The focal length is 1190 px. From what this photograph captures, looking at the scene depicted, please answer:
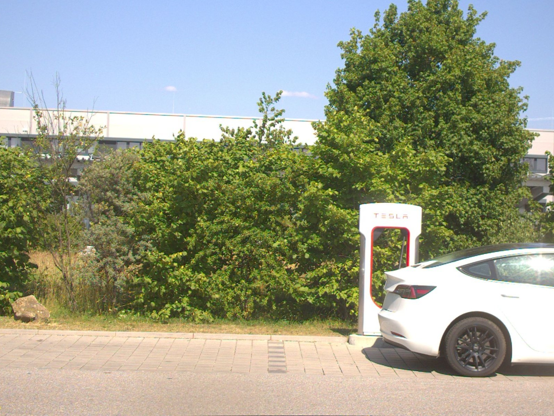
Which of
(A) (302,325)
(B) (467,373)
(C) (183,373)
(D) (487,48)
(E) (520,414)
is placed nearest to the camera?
(E) (520,414)

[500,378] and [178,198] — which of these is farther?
[178,198]

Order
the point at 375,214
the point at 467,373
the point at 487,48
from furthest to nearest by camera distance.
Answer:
1. the point at 487,48
2. the point at 375,214
3. the point at 467,373

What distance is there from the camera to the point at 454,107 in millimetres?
19746

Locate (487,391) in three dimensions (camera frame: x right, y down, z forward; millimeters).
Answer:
(2019, 1753, 11388)

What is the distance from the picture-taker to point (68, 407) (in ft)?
31.1

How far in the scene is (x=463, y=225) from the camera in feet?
65.3

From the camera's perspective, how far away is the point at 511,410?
10073 millimetres

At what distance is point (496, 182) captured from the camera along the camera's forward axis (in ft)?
68.3

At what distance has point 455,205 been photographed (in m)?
19.8

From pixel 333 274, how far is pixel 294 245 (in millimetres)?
714

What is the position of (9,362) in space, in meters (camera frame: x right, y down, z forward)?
(-2.89, 1.66, 12.83)

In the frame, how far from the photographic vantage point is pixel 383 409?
998 cm

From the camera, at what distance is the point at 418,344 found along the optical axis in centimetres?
1292

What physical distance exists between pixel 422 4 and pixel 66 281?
25.8 feet

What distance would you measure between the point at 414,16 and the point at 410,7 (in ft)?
0.57

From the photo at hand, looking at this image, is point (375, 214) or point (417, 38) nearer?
point (375, 214)

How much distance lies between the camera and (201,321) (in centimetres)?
1721

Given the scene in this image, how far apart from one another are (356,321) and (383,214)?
281 centimetres

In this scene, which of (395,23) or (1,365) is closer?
(1,365)

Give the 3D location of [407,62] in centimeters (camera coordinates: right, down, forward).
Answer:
(228, -253, 2084)

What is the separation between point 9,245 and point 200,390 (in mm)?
7238

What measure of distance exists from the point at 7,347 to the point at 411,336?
4.77 m
